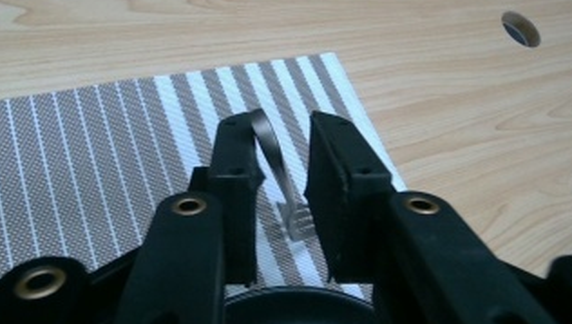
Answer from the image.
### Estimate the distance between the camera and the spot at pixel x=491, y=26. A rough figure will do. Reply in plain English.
42 centimeters or so.

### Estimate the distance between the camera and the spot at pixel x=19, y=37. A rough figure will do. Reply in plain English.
24 centimeters or so.

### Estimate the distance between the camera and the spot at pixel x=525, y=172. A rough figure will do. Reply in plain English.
34 centimeters or so.

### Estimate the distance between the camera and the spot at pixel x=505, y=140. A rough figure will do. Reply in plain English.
35 centimeters or so.

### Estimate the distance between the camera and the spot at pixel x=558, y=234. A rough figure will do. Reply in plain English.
33 centimeters or so.

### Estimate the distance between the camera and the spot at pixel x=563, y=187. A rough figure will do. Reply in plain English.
35 centimeters or so.

